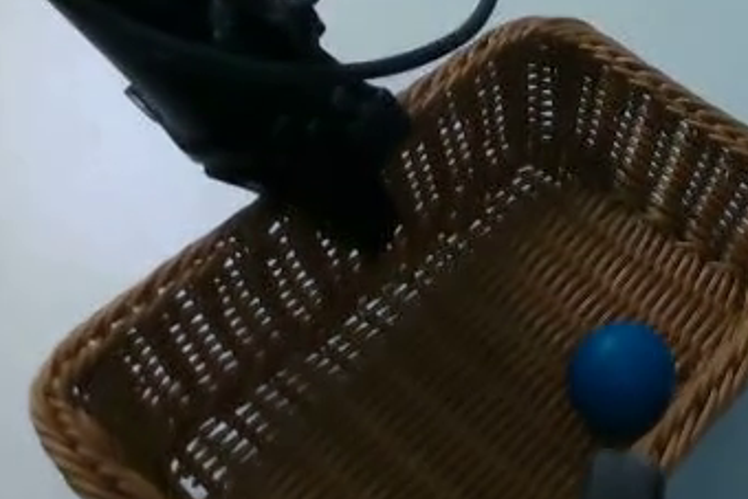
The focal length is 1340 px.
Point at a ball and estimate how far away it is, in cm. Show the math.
Position in the image: (619, 374)
Endpoints: (581, 419), (663, 337)
Size in pixels = sqrt((663 - 581)^2 + (419 - 337)^2) = 116 px
True size ≈ 4.8 cm
Distance from the camera = focal length * true size / size in pixels = 1340 * 4.8 / 116 = 55.4 cm
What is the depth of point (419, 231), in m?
0.61
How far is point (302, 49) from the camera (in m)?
0.49
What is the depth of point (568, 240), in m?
0.62
